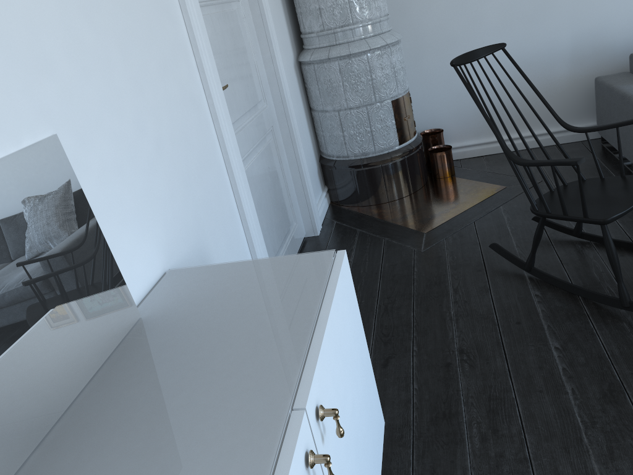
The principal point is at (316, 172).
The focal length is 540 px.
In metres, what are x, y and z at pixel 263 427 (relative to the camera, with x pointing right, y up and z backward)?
(-0.88, -4.16, -8.91)

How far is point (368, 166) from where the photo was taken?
3608mm

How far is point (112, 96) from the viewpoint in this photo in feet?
4.97

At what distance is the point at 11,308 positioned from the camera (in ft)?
3.39

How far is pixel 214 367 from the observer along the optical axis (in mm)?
9559

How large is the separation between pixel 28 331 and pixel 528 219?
2.63m

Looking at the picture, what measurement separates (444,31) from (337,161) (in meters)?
1.23

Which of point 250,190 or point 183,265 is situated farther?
point 250,190

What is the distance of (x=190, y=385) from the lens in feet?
30.6

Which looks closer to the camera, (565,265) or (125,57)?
(125,57)

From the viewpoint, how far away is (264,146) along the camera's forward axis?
292 centimetres

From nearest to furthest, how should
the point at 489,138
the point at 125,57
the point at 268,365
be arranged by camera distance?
the point at 125,57 → the point at 489,138 → the point at 268,365

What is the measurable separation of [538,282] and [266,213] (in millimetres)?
1325

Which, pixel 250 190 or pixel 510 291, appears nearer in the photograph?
pixel 510 291

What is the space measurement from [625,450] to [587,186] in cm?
120

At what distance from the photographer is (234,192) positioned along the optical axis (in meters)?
2.25

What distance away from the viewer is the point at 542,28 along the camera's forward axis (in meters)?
3.79

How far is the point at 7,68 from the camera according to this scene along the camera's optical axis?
1156mm

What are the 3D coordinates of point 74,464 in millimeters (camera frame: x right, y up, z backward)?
(-3651, -4406, -8211)

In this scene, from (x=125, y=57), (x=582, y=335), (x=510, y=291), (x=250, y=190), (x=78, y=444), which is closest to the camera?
(x=125, y=57)

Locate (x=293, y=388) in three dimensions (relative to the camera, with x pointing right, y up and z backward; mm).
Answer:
(-397, -3688, -9320)

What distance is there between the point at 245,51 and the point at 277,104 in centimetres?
44

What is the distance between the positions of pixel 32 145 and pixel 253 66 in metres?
1.84
